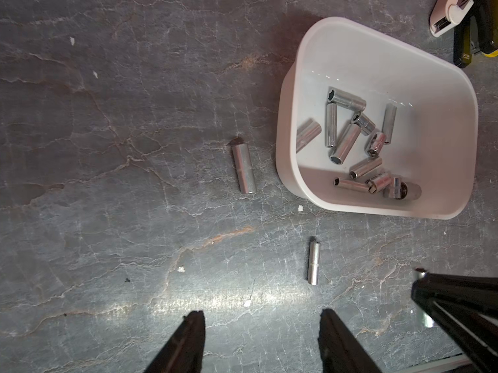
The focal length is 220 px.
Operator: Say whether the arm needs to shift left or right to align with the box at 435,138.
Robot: Right.
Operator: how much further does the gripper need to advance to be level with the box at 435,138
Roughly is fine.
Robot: Approximately 24 cm.
